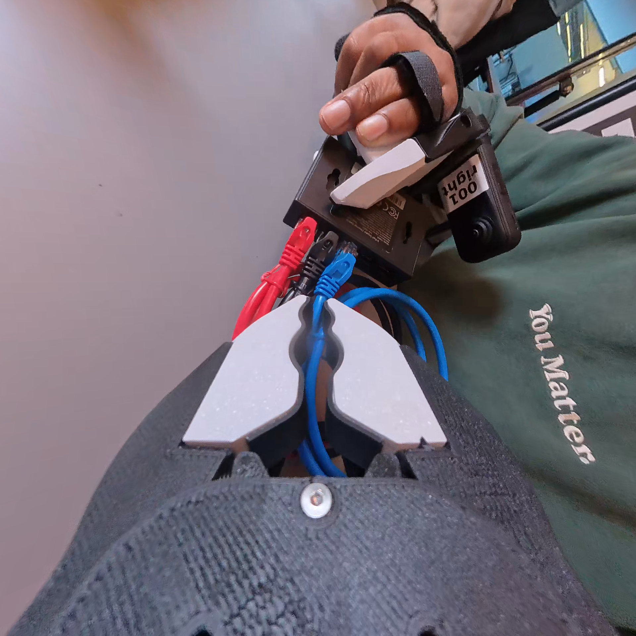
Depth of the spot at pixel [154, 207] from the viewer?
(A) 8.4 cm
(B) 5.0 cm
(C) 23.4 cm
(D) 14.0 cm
D
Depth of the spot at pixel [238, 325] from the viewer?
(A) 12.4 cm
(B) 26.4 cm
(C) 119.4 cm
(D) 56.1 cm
A
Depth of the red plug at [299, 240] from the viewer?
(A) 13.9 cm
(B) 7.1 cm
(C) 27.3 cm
A
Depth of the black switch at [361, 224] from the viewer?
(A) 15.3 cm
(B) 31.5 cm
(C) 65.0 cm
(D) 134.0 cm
A
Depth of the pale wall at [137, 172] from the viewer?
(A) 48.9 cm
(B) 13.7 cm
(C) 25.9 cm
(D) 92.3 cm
B
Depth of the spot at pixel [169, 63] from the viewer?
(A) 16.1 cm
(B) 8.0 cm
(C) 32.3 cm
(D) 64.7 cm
A
